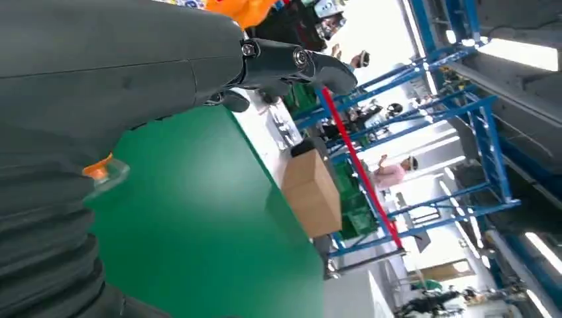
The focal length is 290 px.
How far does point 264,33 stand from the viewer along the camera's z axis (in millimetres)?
1771

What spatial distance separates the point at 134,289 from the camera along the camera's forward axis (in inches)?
12.29

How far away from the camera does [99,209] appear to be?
314mm
